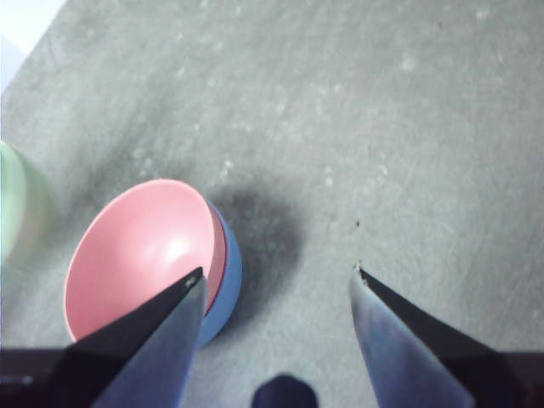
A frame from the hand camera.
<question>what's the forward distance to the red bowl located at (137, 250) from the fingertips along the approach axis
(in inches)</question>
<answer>8.2 inches</answer>
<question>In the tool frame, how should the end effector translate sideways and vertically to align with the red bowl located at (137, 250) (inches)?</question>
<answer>Left 5.2 inches / down 4.0 inches</answer>
